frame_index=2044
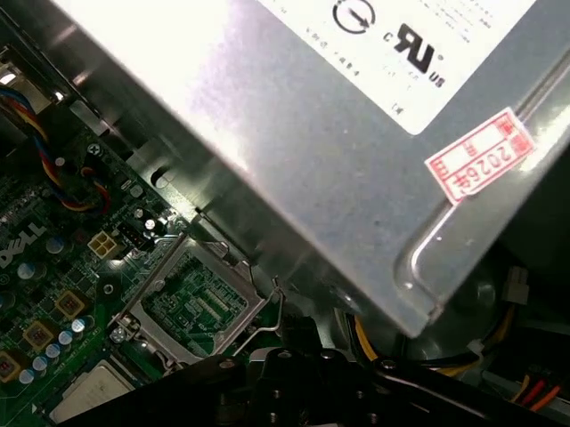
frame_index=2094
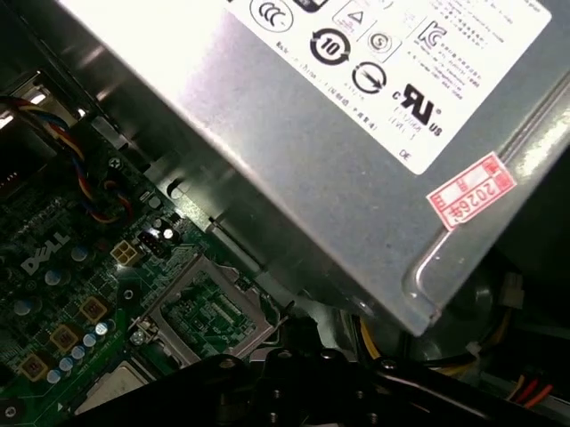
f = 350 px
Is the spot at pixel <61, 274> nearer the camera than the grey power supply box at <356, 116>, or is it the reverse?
That would be the grey power supply box at <356, 116>.

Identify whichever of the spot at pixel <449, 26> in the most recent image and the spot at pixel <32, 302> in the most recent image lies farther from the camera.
I think the spot at pixel <32, 302> in the most recent image.

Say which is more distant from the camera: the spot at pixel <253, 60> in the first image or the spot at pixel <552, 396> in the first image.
It's the spot at pixel <552, 396> in the first image.

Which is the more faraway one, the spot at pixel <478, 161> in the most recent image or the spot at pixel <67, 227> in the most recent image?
The spot at pixel <67, 227> in the most recent image is more distant.

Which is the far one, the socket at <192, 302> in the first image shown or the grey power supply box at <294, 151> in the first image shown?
That's the socket.

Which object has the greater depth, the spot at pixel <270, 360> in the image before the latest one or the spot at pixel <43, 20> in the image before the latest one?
The more distant is the spot at pixel <270, 360> in the image before the latest one.

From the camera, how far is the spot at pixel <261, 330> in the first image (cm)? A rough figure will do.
It's roughly 18 cm from the lens.

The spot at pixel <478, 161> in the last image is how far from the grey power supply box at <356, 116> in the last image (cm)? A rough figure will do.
The distance is about 2 cm.

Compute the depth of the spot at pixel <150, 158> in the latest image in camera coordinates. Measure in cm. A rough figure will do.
Approximately 20 cm.

